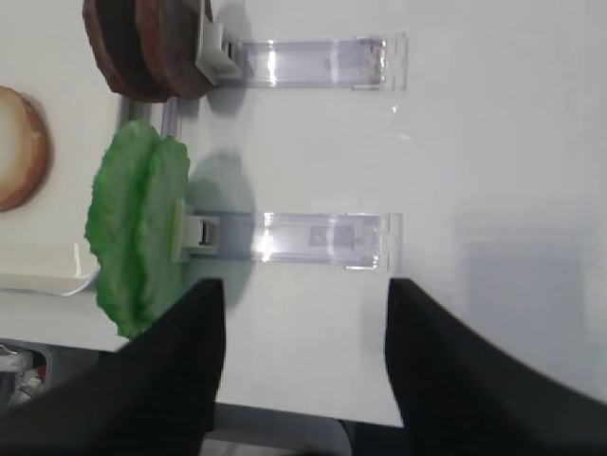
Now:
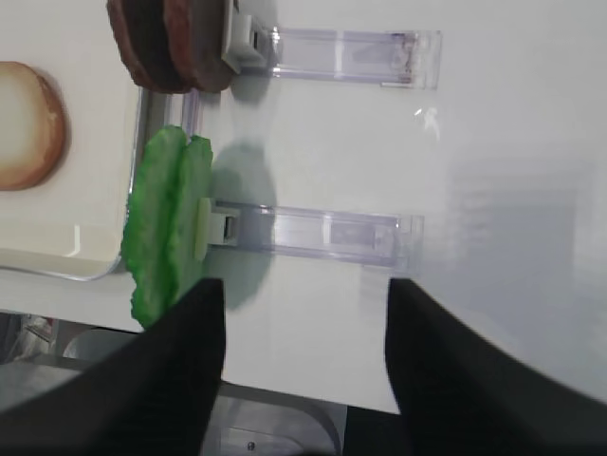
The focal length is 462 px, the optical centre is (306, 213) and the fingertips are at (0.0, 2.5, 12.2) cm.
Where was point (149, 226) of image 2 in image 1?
[116, 210]
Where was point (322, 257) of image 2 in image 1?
[302, 261]
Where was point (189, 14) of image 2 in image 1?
[159, 15]
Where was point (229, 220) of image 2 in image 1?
[206, 226]
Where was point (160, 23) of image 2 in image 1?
[133, 26]
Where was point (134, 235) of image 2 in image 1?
[98, 216]
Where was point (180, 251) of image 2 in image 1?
[151, 244]
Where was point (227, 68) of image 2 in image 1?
[201, 76]
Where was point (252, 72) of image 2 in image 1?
[228, 84]
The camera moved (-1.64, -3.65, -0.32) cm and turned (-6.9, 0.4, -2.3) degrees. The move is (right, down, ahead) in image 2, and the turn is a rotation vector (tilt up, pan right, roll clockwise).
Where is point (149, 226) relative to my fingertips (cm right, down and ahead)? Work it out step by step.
Same point in image 1: (116, 210)
Lens distortion: small
Without the rotation = (116, 210) rotated by (6.9, -0.4, 2.3) degrees = (112, 146)
Parallax in y = 146 - 226 = -80 px
Pixels from centre = 146 - 213 = -67 px
Depth = (focal length * move down - pixels from centre * move ahead) / parallax = (462 * (-3.65) - (-67) * (-0.32)) / (-80) = (-1686.3 - 21.44) / (-80) = -1707.74 / (-80) = 21.3 cm
Right of the camera = (x - centre x) * depth / focal length = (149 - 306) * 21.3 / 462 = -7.2 cm
Down from the camera = (y - centre y) * depth / focal length = (226 - 213) * 21.3 / 462 = 0.6 cm
From the fingertips = (right, down, depth) - fingertips = (-7.2, 0.6, 21.3) - (0.0, 2.5, 12.2) = (-7.2, -1.9, 9.1) cm
Between the fingers? no
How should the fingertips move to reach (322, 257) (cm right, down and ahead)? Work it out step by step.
Same point in image 1: (302, 261)
Lens distortion: small
Without the rotation = (302, 261) rotated by (6.9, -0.4, 2.3) degrees = (298, 205)
Parallax in y = 205 - 257 = -52 px
Pixels from centre = 205 - 213 = -8 px
Depth = (focal length * move down - pixels from centre * move ahead) / parallax = (462 * (-3.65) - (-8) * (-0.32)) / (-52) = (-1686.3 - 2.56) / (-52) = -1688.86 / (-52) = 32.5 cm
Right of the camera = (x - centre x) * depth / focal length = (322 - 306) * 32.5 / 462 = 1.1 cm
Down from the camera = (y - centre y) * depth / focal length = (257 - 213) * 32.5 / 462 = 3.1 cm
From the fingertips = (right, down, depth) - fingertips = (1.1, 3.1, 32.5) - (0.0, 2.5, 12.2) = (1.1, 0.6, 20.3) cm
Between the fingers? no
